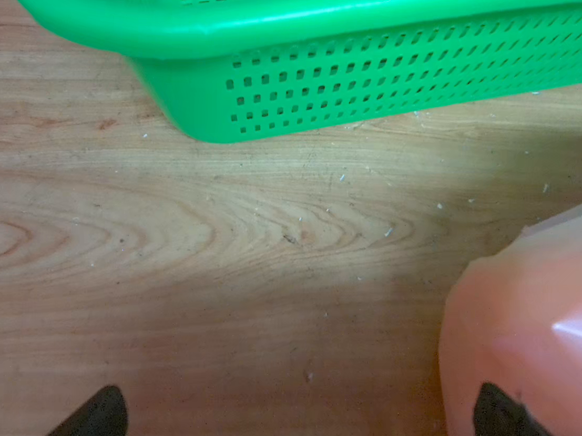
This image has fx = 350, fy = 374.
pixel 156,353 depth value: 15.0 centimetres.
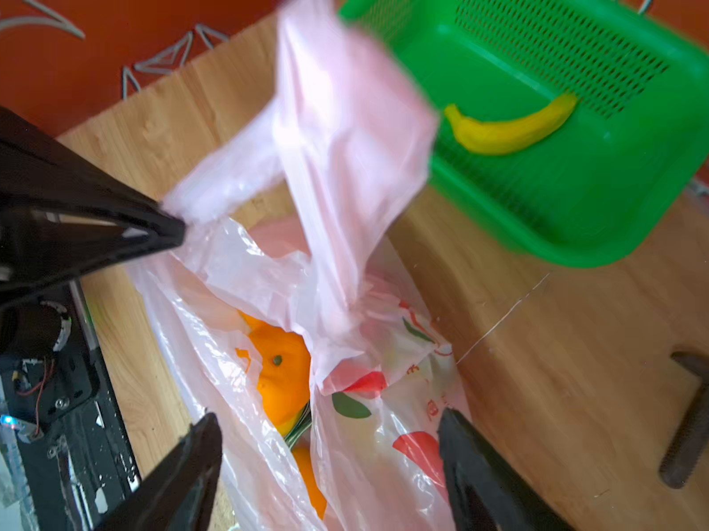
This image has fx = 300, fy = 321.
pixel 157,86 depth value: 44.2 centimetres.
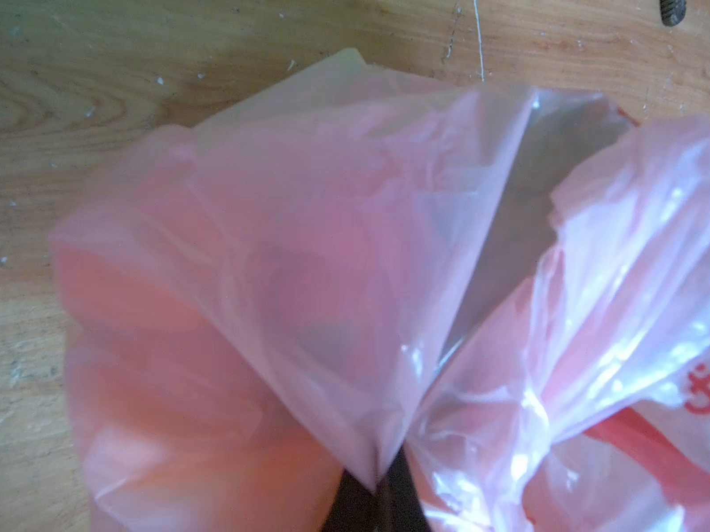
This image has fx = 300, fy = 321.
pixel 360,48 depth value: 17.2 centimetres.
